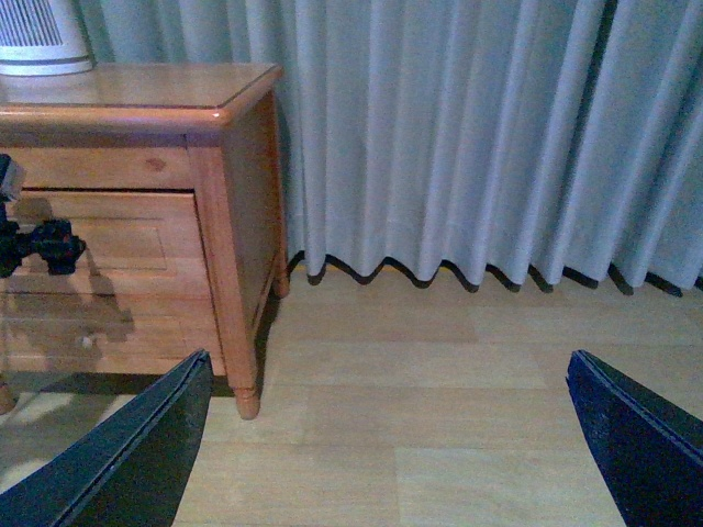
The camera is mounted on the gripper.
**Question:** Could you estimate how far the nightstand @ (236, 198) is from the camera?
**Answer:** About 56.0 centimeters.

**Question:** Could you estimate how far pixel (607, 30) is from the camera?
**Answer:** About 79.1 centimeters.

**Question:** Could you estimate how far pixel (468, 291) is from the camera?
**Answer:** About 109.2 centimeters.

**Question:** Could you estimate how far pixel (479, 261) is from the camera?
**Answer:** About 103.2 centimeters.

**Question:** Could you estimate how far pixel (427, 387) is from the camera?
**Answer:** About 81.4 centimeters.

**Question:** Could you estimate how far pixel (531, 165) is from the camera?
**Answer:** About 93.7 centimeters.

